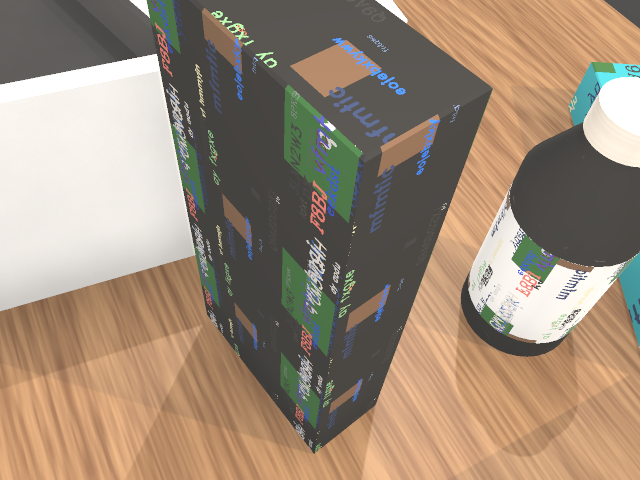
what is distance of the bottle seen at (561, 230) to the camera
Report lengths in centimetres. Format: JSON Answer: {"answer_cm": 22.3}
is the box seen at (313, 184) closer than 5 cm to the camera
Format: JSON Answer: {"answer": false}
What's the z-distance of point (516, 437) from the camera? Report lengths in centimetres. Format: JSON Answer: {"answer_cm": 27.3}
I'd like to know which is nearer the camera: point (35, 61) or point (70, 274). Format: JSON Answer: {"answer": "point (70, 274)"}
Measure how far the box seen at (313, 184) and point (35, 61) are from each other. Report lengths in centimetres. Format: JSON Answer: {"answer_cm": 32.8}
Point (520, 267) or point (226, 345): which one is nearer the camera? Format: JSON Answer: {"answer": "point (520, 267)"}
